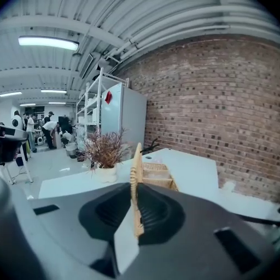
Which is closest to the camera between the point at (57,144) and the box seen at (159,174)? -> It looks like the box seen at (159,174) is nearer.
What is the distance between the camera and the point at (83,98), in centimetres? -> It's 224.2 cm away.
Are the camera and the point at (95,104) separated by more than 310 cm? -> no
How far back from the lens is the point at (75,88), in centimetres? -> It's roughly 312.7 cm from the lens.
Can you tell how far the point at (96,182) is from the camera, in centimetres? -> Somewhere near 34.4 cm.
Can you tell how far the point at (163,154) is from the camera, in centimetres? -> Around 83.6 cm.
Based on this photo, what's the distance between the point at (83,98) and the box seen at (159,174), in centimetres? -> I get 313.1 cm.
